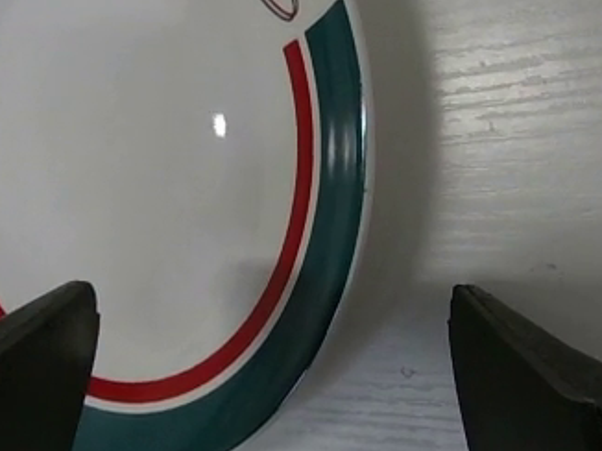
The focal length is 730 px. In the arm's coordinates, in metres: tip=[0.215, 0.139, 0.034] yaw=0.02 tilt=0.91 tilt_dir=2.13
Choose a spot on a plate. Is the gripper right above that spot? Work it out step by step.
Plate: pixel (117, 85)
Spot straight below the gripper: (293, 294)
Gap right in the image ≈ -0.059 m
Gap up in the image ≈ 0.046 m
Image right, in the arm's axes = (cos(yaw), sin(yaw)) = (cos(0.02), sin(0.02)) = (1.000, 0.020)
Image up, in the arm's axes = (-sin(yaw), cos(yaw)) = (-0.020, 1.000)
Move = gap right × image right + gap up × image up = -0.059 × (1.000, 0.020) + 0.046 × (-0.020, 1.000) = (-0.060, 0.045) m
Target = tip + move = (0.215, 0.139) + (-0.060, 0.045) = (0.155, 0.184) m
Length of the move = √((-0.060)² + 0.045²) = 0.075 m
Lined up (within 0.02 m)? 0.075 ≥ 0.02, so no
